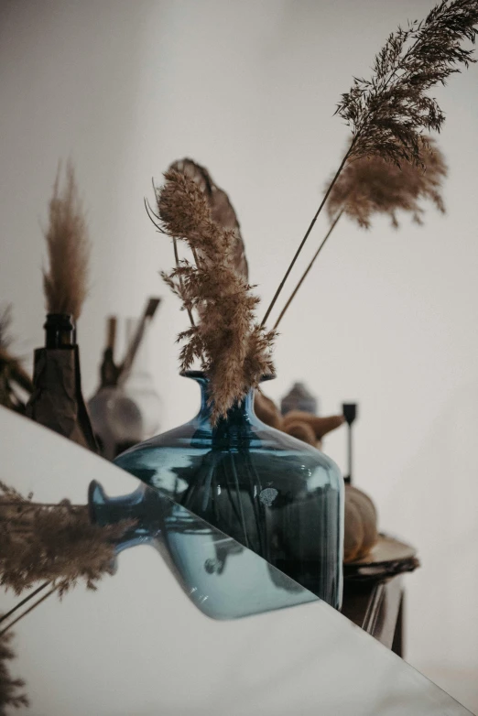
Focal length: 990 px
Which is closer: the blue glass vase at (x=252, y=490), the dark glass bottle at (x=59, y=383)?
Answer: blue glass vase
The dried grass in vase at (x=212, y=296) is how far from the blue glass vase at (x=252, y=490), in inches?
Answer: 5.7
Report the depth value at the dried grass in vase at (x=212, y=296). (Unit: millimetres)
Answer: 713
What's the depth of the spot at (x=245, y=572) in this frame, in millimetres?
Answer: 591
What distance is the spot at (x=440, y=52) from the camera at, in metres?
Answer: 0.758
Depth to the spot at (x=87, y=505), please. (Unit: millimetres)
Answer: 554
